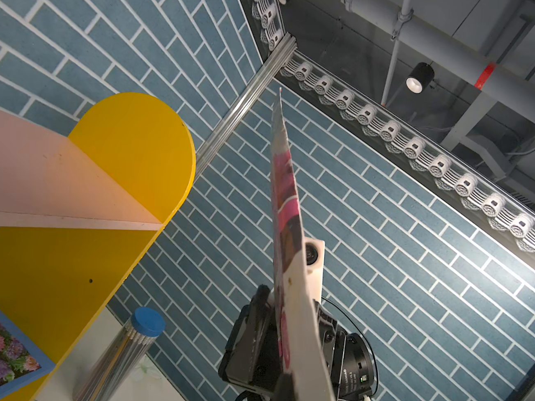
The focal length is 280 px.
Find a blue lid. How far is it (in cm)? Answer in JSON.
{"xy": [148, 321], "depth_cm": 55.0}
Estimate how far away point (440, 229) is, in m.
0.72
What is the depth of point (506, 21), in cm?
227.8
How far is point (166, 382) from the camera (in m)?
0.74
